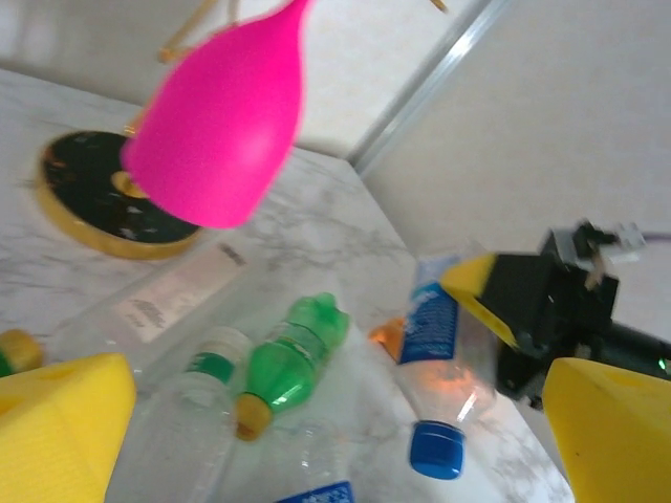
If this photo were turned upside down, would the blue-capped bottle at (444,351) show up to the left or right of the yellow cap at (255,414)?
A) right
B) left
B
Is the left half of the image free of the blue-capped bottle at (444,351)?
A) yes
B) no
A
